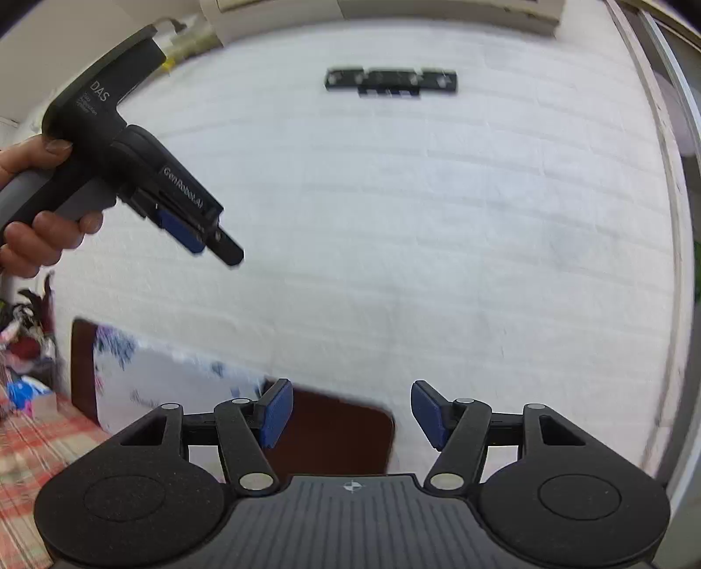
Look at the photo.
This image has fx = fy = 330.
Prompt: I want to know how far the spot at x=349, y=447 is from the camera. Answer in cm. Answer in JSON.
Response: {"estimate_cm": 43}

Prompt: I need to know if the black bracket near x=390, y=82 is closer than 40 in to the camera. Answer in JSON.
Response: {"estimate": true}

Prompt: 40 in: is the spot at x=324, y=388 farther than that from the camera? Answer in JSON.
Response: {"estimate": false}

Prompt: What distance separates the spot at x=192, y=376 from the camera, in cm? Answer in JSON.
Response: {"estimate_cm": 49}

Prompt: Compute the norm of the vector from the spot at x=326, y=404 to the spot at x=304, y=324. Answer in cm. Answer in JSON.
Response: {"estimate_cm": 12}

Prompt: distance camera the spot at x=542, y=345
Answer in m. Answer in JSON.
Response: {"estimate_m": 0.41}

